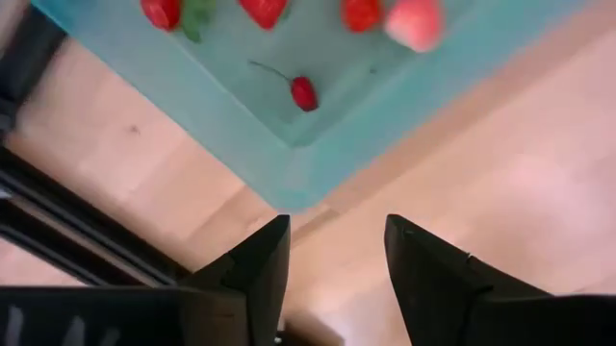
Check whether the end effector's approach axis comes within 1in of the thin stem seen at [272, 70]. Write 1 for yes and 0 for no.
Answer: 0
